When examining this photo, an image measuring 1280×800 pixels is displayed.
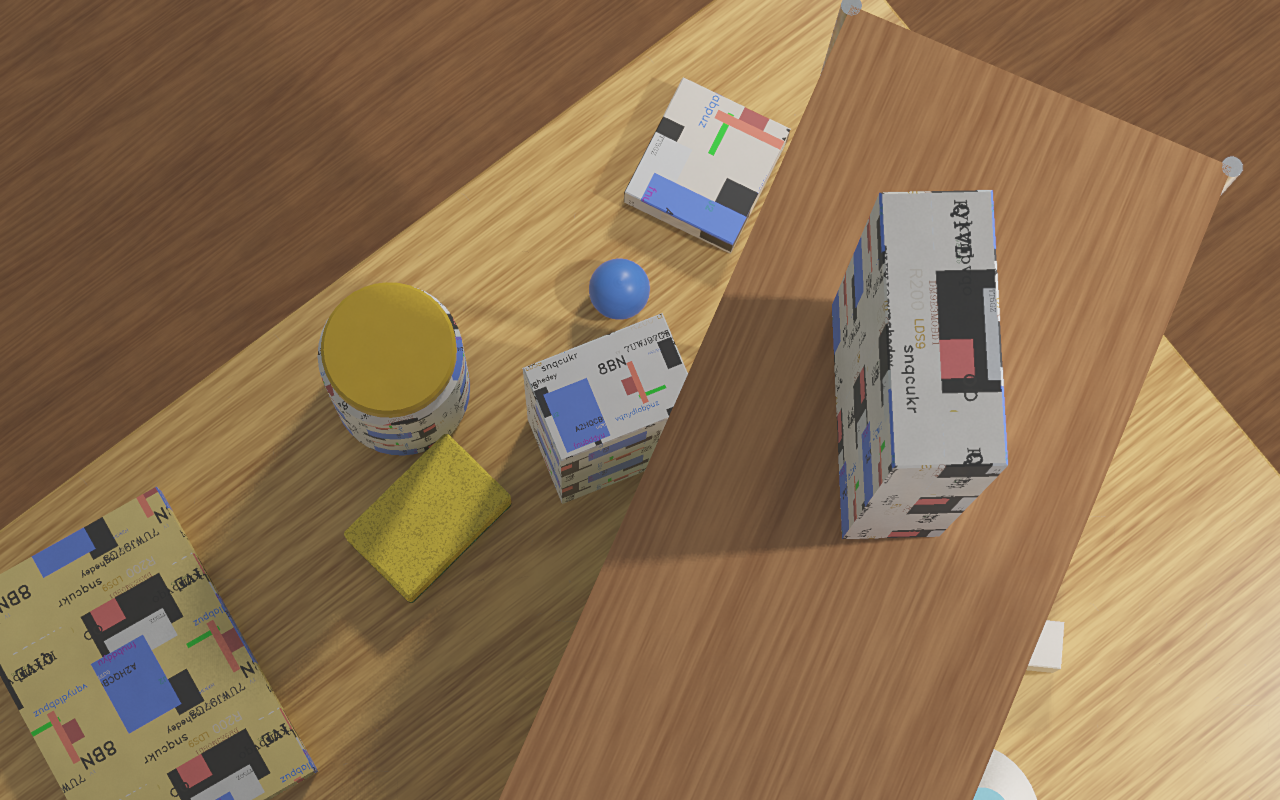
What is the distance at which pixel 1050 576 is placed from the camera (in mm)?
1022

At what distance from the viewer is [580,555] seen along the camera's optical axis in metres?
1.73

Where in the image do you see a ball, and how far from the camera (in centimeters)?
(619, 289), 172.2 centimeters

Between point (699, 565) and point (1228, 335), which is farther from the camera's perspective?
point (1228, 335)

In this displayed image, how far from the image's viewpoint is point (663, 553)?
1.02 metres

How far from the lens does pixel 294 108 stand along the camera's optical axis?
9.055 feet

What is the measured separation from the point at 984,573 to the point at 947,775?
3.06 inches

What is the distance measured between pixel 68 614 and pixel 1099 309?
2.830 feet

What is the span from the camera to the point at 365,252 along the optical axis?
273.3 cm

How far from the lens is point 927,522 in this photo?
984mm

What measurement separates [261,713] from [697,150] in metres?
0.46

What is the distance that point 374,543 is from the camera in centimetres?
169.8

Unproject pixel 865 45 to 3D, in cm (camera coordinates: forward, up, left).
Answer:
(106.0, 14.0, -8.9)

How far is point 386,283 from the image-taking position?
5.323ft

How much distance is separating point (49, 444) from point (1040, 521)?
182.2cm

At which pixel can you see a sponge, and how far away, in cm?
(428,518), 170.1 cm

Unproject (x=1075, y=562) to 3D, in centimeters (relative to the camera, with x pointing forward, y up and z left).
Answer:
(173.5, -10.5, -28.2)

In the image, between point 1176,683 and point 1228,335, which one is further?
point 1228,335

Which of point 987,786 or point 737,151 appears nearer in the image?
point 987,786
